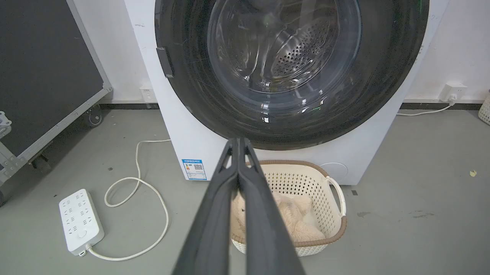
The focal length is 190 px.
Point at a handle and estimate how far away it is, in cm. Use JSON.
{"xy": [164, 62], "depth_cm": 37.5}
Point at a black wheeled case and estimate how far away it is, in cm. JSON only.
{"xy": [46, 72], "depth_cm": 73.5}
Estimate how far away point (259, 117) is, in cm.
46.6
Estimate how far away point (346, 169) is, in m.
0.59
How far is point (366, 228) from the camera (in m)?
0.55
